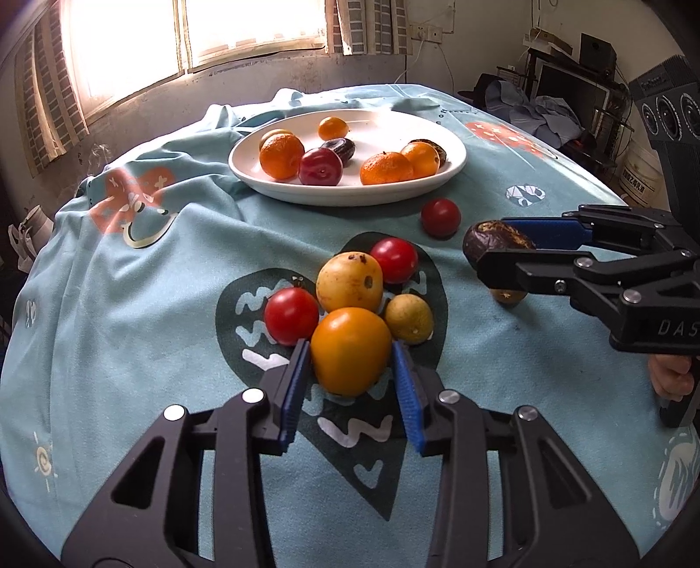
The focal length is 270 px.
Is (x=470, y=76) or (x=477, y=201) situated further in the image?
(x=470, y=76)

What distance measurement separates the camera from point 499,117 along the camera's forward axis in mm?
839

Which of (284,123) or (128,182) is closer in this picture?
(128,182)

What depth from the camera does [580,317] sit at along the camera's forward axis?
0.141 meters

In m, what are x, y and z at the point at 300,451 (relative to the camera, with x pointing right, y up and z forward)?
(-0.023, -0.082, 0.105)

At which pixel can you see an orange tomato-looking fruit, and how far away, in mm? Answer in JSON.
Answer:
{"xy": [351, 350], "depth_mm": 109}

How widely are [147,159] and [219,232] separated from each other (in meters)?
0.212

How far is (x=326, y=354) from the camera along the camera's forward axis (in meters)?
0.110

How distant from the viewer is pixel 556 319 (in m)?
0.144

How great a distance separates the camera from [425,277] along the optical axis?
0.566 ft

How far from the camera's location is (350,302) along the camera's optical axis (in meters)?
0.134

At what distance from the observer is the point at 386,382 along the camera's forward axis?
12.9 cm

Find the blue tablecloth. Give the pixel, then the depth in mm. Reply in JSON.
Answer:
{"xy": [131, 306], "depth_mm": 155}

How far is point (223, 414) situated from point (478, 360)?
0.424ft

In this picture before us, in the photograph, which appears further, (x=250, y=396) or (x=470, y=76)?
(x=470, y=76)

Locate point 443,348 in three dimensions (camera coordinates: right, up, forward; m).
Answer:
(0.052, -0.040, 0.141)

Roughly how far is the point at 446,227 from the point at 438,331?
8.2 centimetres

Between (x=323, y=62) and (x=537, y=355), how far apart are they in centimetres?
116.1

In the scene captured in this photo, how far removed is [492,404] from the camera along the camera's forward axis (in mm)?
116
